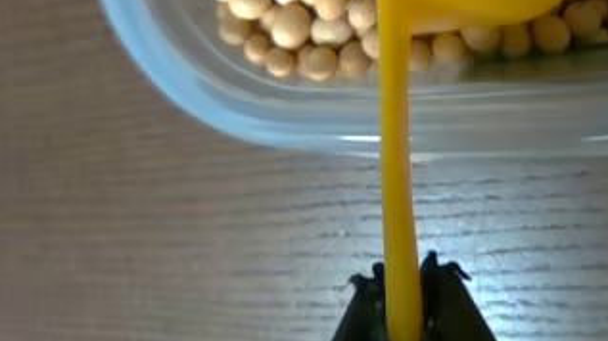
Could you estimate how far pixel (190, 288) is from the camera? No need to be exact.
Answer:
22 cm.
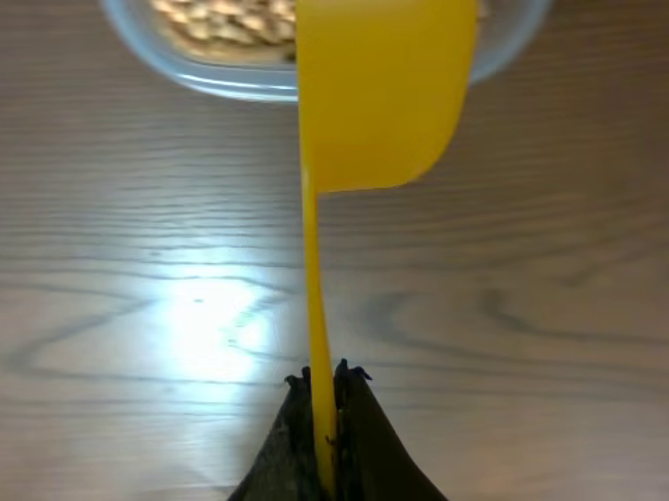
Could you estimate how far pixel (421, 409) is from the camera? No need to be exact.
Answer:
33 cm.
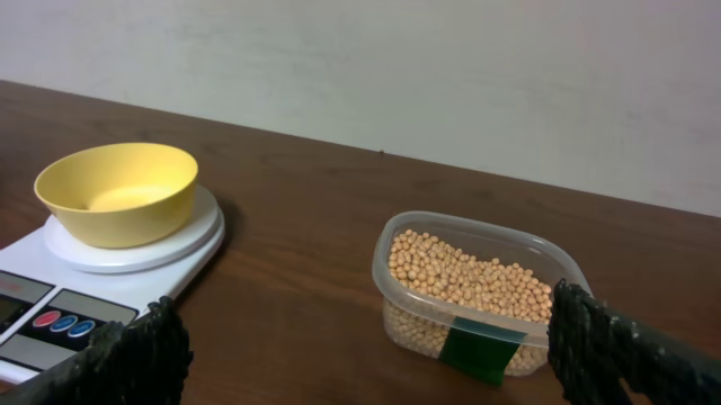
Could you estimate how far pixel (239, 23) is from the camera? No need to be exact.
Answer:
56 cm.
